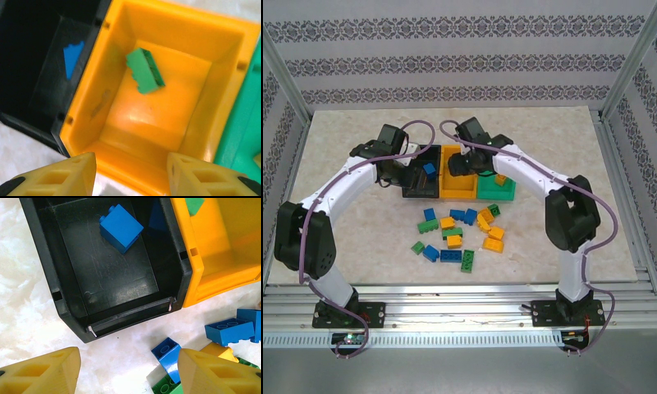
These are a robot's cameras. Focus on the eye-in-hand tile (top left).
Input: I'm curious how long the green brick at (145, 70) is. I need it in centimeters. Tell me briefly.
Output: Around 5 cm, longest side.
Input: How far does the green brick at (145, 70) lie from the point of view of this shot (centimeters)? Answer in a sentence.
Output: It's about 17 cm away.
